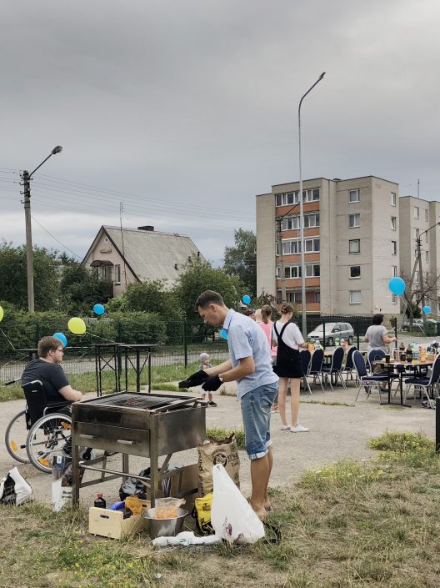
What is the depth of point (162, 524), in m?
4.42
